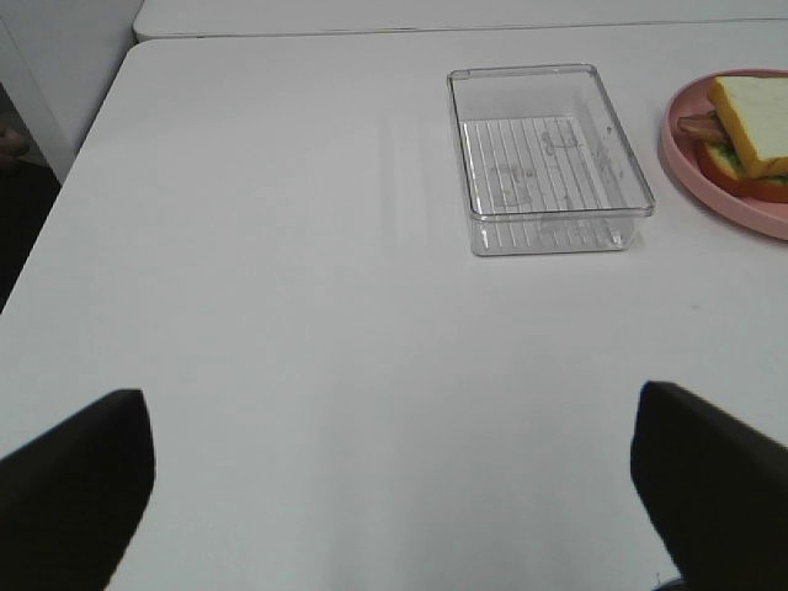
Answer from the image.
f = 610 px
- distance from fingertips to the plate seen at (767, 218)?
- 17.5in
